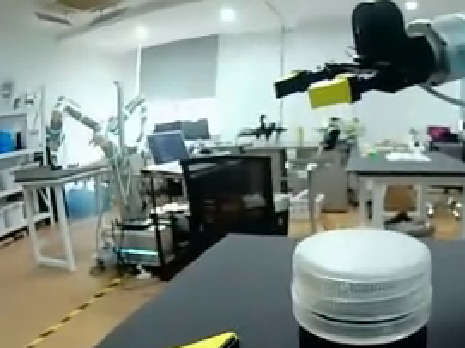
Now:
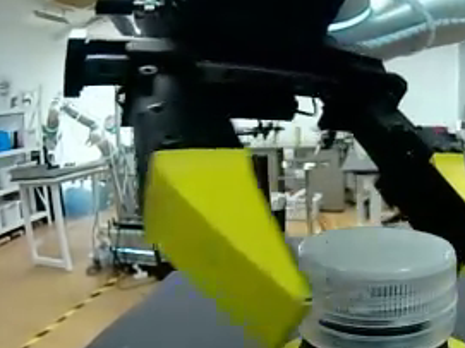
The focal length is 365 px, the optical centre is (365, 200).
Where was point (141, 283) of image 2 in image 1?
[145, 284]
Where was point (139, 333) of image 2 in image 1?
[148, 331]
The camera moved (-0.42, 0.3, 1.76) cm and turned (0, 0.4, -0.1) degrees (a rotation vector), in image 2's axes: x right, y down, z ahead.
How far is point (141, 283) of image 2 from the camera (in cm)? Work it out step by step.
Same point in image 1: (145, 284)
Lens distortion: too large to triangulate
Estimated depth ≈ 211.1 cm
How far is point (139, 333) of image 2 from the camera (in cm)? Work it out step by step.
Same point in image 1: (148, 331)
Lens distortion: too large to triangulate
Estimated depth ≈ 33.9 cm
